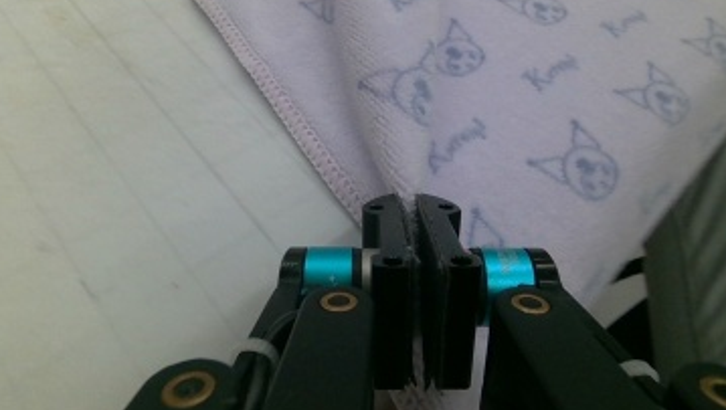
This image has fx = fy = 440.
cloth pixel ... (502, 81)
